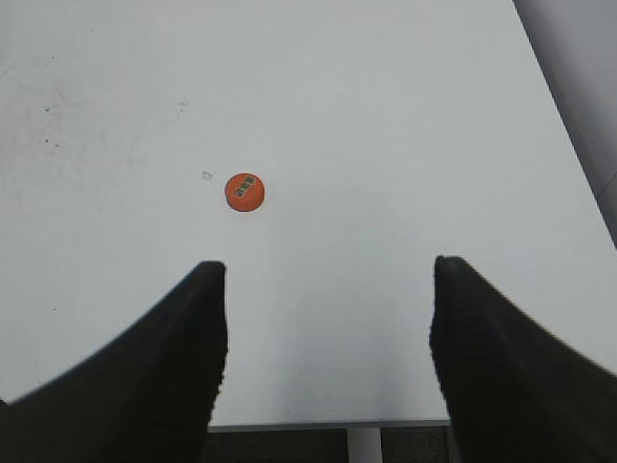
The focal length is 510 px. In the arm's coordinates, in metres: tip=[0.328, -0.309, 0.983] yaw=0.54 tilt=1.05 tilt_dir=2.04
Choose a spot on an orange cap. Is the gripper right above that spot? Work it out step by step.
Orange cap: at (246, 192)
Where the gripper would land: (287, 456)
Gap right in the image: about -0.037 m
Gap up in the image: about 0.172 m
Image right, in the arm's axes = (cos(yaw), sin(yaw)) = (cos(0.54), sin(0.54)) = (0.858, 0.514)
Image up, in the arm's axes = (-sin(yaw), cos(yaw)) = (-0.514, 0.858)
Move = gap right * image right + gap up * image up = -0.037 * (0.858, 0.514) + 0.172 * (-0.514, 0.858) = (-0.120, 0.129) m
Goal = tip + move = (0.328, -0.309) + (-0.120, 0.129) = (0.208, -0.180) m
Distance to move = sqrt((-0.120)^2 + 0.129^2) = 0.176 m
Lined up (within 0.02 m)? 0.176 >= 0.02, so no
